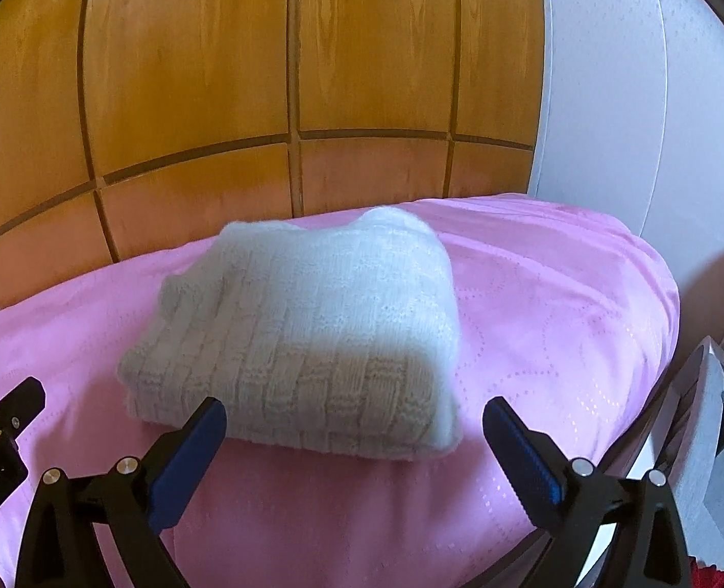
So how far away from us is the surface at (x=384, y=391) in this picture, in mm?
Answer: 142 millimetres
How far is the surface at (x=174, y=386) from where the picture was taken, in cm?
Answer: 14.8 centimetres
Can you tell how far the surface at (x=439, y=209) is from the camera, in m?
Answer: 0.635 metres
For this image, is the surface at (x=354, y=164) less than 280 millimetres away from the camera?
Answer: no
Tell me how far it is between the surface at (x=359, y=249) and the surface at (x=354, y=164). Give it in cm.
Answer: 43.9 centimetres
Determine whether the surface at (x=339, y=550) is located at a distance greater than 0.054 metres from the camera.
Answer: yes
